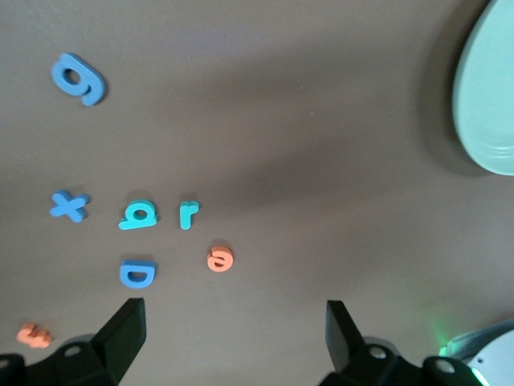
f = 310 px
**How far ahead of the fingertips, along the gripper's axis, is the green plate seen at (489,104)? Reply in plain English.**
The gripper's remaining advance to be level with the green plate seen at (489,104) is 13.7 centimeters.

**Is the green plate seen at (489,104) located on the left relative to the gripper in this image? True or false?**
false

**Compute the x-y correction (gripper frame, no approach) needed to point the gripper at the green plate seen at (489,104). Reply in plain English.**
To line the gripper up with the green plate seen at (489,104) in its own frame, it should move 22.7 centimeters right and 12.8 centimeters up.

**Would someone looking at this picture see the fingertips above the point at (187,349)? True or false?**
True.

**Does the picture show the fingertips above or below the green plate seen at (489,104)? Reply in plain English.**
In the picture, the fingertips are below the green plate seen at (489,104).

